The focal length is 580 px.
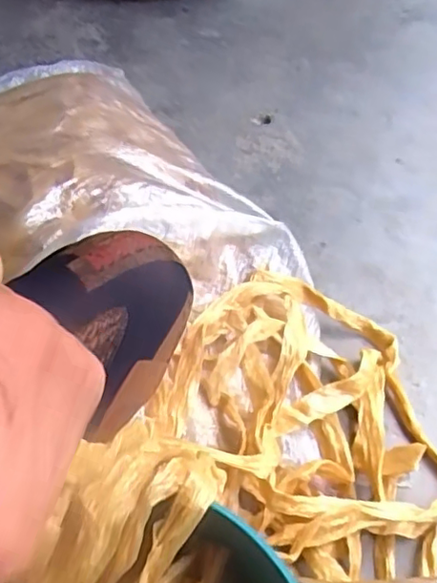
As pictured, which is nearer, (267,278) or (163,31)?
(267,278)

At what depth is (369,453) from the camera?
27.95 inches

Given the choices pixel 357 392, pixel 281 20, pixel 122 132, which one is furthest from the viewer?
pixel 281 20

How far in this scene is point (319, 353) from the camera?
77.5cm

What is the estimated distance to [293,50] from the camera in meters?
1.241

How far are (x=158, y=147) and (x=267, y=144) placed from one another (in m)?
0.266

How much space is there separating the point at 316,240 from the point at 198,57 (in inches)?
19.84

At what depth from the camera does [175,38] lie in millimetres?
1186

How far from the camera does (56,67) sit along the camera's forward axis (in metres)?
0.976

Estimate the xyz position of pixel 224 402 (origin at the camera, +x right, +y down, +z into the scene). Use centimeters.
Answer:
(0.5, 12.6, 69.7)

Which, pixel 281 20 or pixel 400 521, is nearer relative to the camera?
pixel 400 521

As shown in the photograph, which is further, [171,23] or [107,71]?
[171,23]

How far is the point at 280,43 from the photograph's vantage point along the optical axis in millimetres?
1256

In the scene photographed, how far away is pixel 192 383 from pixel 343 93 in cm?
72.7

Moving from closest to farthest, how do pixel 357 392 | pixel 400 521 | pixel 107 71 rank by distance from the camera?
pixel 400 521
pixel 357 392
pixel 107 71

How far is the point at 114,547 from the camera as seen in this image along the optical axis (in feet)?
1.380

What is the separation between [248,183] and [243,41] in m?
0.443

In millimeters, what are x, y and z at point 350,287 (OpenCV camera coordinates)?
(189, -9, 870)

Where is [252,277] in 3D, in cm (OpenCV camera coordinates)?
(4.4, -2.2, 79.5)

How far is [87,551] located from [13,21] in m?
1.154

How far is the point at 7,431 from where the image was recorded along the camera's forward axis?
0.119 metres

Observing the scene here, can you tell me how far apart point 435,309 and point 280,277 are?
235 millimetres

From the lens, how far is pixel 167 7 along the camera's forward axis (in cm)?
126.7
